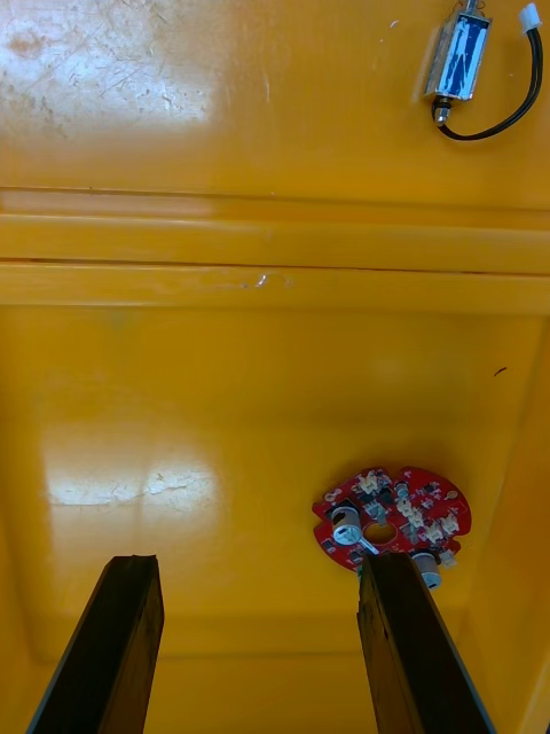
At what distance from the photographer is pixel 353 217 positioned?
6.77 inches

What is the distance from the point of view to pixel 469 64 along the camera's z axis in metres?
0.181

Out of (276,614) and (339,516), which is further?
(276,614)

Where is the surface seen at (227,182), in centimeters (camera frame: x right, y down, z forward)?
(-1.7, -7.8, 20.3)

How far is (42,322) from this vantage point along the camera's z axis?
22.2 cm

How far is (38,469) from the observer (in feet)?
0.829

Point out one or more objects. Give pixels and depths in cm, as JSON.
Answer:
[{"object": "round red circuit board", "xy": [394, 531], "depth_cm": 26.9}]

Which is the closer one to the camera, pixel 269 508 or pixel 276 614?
pixel 269 508

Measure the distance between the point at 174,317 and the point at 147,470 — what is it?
0.306ft

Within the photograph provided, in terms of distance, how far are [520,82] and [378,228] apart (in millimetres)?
114

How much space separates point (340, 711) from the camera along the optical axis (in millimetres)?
299

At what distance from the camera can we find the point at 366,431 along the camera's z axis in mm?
254

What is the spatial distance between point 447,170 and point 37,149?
0.183 metres

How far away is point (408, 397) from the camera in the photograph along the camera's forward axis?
0.812ft

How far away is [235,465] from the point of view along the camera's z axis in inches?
10.15

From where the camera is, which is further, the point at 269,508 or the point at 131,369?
the point at 269,508

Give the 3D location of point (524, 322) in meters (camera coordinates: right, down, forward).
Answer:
(0.137, -0.017, 0.235)

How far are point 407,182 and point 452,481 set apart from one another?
6.85 inches
